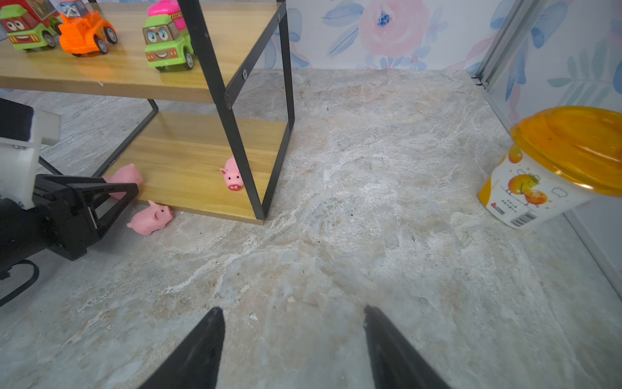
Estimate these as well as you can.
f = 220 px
Q: Say how far the tool tip is from the red-and-green toy truck at <40, 19>. [cm] No need to be exact. Number only.
A: 34
Q: How far would my fingertips travel in a straight line to get to the orange car (cm)? No need to be exact. Number only.
A: 28
Q: how far is the pink pig at <152, 219> off the gripper centerline, left or right (cm)? No need to be exact. Number only. Use signs: + is right.
A: -18
Q: How much further along its pointing direction must the tool tip go to reach the level of the pink pig at <152, 219> (cm)? No need to be exact. Number only.
A: 18
